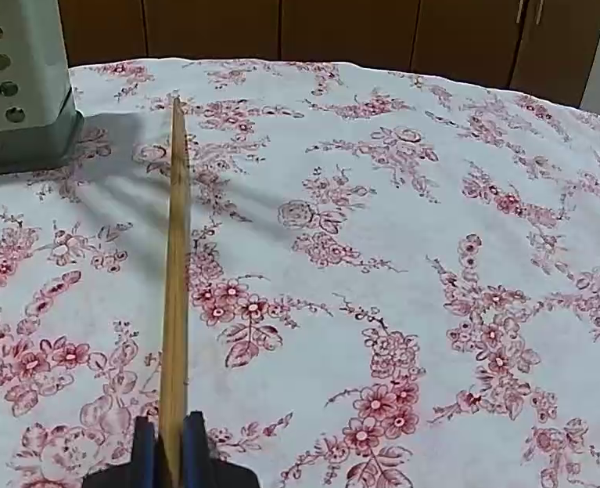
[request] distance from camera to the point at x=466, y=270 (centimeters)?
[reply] Looks like 19.7cm.
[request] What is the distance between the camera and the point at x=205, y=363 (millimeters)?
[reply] Maybe 144mm.
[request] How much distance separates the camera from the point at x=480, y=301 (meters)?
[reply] Approximately 0.184m.
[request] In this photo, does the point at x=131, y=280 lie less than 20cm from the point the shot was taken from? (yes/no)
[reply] yes
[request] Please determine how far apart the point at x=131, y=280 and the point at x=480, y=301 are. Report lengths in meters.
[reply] It's about 0.136m.
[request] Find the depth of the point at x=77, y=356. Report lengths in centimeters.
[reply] About 13.7cm.
